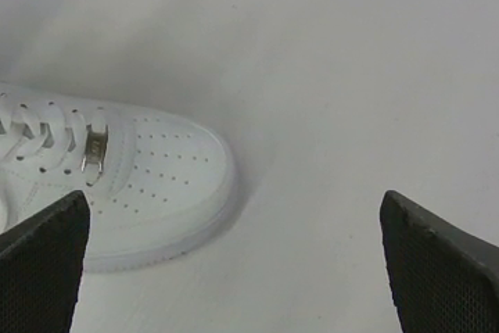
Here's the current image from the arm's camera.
- tool tip to the white sneaker: 0.181 metres
